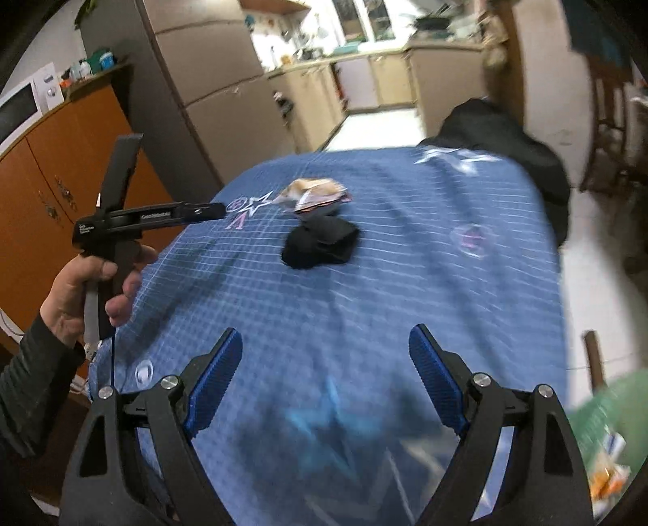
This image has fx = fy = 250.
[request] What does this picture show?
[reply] A hand holds a black device over a blue, star-patterned cloth with a dark crumpled item on it, with black gripper jaws in front and a kitchen behind.
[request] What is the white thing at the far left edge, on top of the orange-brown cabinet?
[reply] It looks like a microwave oven.
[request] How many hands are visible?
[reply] One hand
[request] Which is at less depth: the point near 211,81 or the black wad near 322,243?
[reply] The black wad.
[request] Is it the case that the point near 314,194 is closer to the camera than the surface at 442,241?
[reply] No.
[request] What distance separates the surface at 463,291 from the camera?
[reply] 186 mm.
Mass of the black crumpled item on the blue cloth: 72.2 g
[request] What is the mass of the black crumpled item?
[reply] 72.2 g
